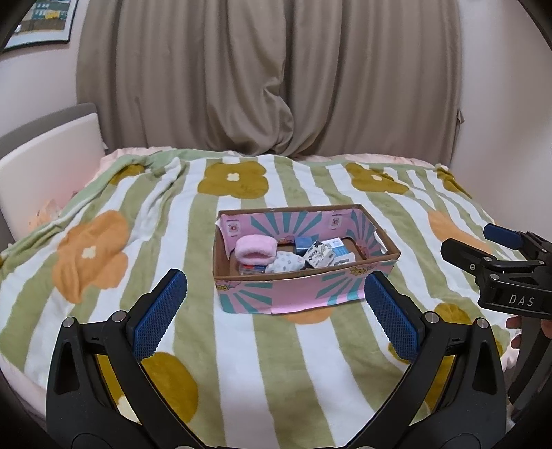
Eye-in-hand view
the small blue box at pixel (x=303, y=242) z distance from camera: 47.1 centimetres
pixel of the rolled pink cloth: (x=256, y=249)
